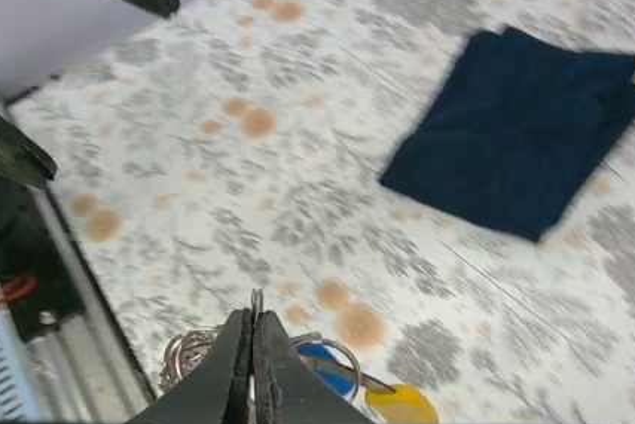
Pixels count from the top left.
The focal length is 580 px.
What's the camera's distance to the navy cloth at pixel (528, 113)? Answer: 54 cm
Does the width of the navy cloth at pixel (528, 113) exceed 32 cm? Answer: No
